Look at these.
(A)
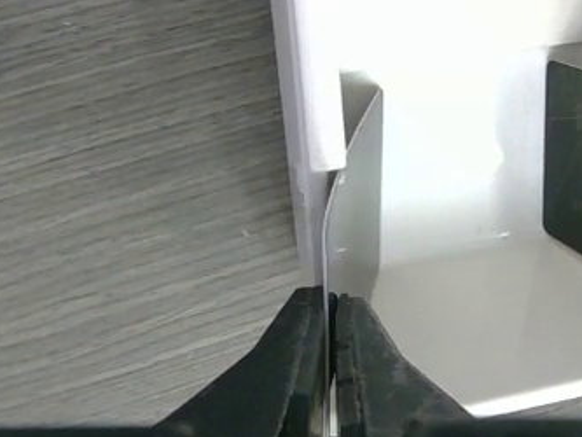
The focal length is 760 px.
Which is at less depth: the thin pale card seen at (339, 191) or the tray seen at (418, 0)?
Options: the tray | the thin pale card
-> the thin pale card
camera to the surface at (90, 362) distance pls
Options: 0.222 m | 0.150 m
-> 0.222 m
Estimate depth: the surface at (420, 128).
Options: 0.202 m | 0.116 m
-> 0.202 m
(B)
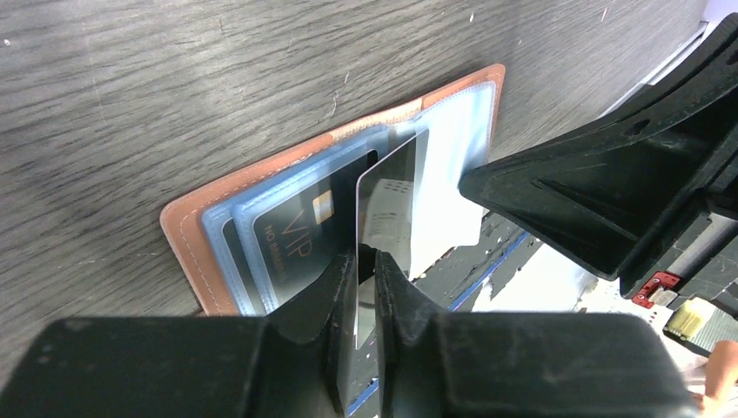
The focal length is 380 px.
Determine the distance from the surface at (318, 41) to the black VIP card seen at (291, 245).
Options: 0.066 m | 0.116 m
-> 0.066 m
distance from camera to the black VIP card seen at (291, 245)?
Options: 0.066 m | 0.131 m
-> 0.131 m
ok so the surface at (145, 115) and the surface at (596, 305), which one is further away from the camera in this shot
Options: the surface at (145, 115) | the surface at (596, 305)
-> the surface at (596, 305)
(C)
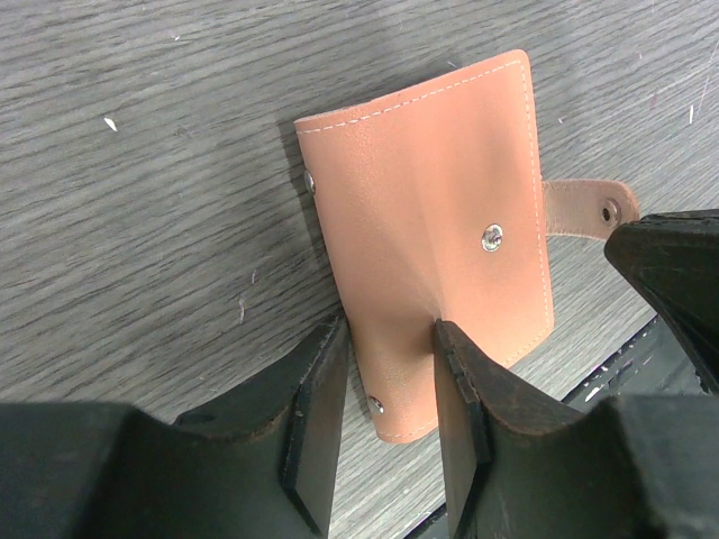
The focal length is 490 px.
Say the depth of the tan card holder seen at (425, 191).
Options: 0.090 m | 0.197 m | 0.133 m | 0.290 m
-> 0.133 m
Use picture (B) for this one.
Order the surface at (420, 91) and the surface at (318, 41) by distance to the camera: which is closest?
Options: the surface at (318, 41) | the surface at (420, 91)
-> the surface at (318, 41)
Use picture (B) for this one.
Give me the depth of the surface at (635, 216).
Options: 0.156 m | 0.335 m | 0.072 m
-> 0.156 m
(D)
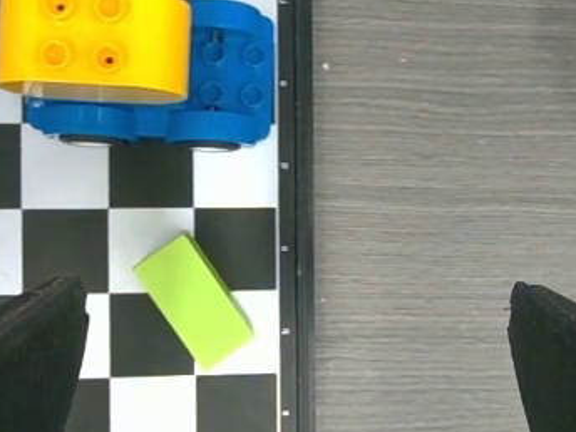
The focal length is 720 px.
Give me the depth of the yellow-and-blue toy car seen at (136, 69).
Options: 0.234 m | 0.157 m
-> 0.234 m
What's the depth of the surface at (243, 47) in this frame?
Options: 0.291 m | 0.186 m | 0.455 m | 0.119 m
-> 0.291 m
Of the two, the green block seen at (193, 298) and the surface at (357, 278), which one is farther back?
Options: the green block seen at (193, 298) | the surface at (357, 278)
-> the surface at (357, 278)
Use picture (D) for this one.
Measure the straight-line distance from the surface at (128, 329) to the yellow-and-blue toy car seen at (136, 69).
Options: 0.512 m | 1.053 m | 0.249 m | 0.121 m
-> 0.121 m
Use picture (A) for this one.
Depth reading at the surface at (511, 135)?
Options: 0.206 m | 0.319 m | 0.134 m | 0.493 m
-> 0.206 m
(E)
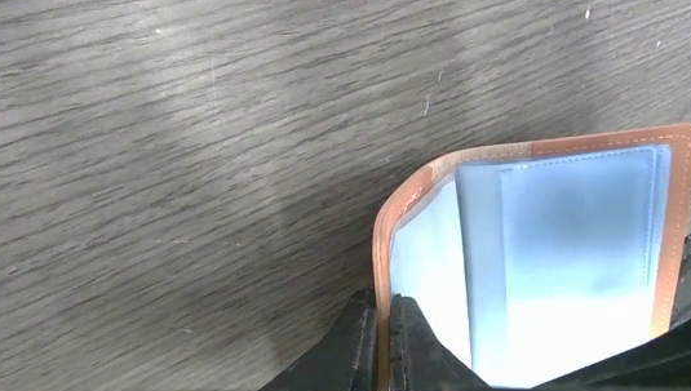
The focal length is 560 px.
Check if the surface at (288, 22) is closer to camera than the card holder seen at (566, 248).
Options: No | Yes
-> Yes
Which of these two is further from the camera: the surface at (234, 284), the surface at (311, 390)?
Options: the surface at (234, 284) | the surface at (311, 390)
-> the surface at (234, 284)
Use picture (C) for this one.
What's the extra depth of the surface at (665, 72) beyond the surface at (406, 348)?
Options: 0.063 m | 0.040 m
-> 0.063 m
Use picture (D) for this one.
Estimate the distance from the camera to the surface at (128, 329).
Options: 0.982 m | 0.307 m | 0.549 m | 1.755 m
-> 0.307 m
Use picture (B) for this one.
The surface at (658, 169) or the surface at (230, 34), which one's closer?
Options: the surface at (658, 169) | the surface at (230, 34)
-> the surface at (230, 34)
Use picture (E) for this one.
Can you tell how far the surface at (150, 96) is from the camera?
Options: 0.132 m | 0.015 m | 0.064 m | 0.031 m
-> 0.132 m
